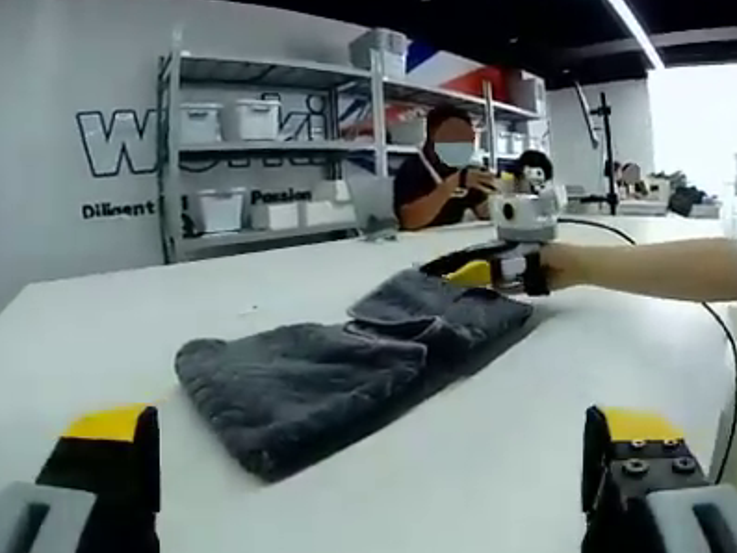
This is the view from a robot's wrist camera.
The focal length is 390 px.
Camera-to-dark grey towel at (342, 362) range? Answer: Estimated at 31.9 centimetres.
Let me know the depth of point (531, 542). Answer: Around 15.1 centimetres.
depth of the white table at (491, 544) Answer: Its depth is about 15.6 centimetres.
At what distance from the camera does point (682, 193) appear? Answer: The depth is 251.9 centimetres.
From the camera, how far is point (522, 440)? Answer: Around 23.9 centimetres.
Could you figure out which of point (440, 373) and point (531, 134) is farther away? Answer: Point (531, 134) is farther.
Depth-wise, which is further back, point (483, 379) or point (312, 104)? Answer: It's point (312, 104).
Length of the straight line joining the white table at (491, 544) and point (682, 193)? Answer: Around 362.8 centimetres, point to point.
